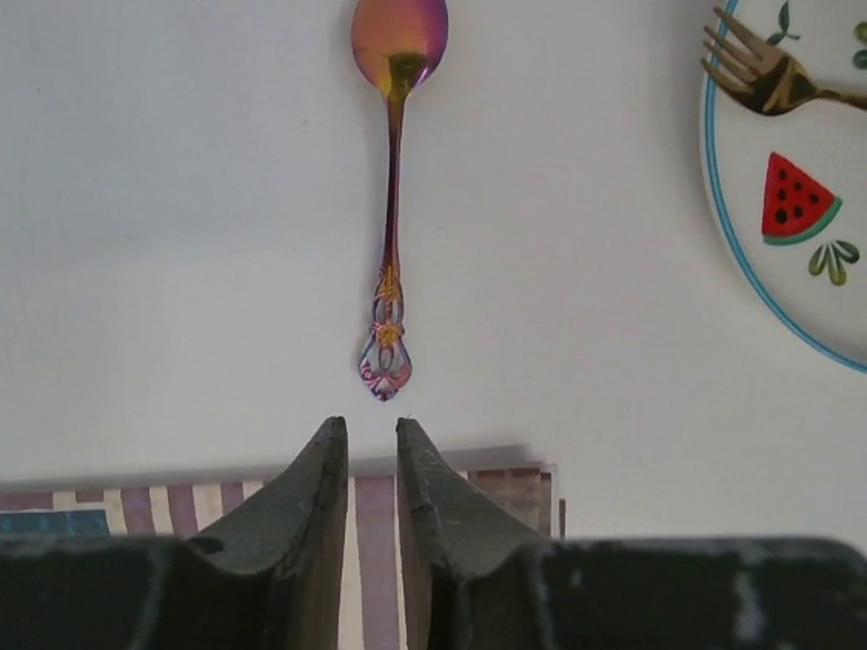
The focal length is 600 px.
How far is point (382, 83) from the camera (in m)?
0.216
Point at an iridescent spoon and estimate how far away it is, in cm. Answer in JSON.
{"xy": [399, 31], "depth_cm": 21.1}
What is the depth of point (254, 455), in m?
0.239
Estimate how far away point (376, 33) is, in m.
0.212
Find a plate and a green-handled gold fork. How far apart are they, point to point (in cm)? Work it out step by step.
Plate: pixel (786, 177), depth: about 23.4 cm
Green-handled gold fork: pixel (759, 74), depth: about 23.0 cm
Offset across the image: about 4.1 cm
Depth offset = 23.4 - 23.0 = 0.4 cm
Straight-line distance = sqrt(offset across the image^2 + depth offset^2) = sqrt(4.1^2 + 0.4^2) = 4.1 cm
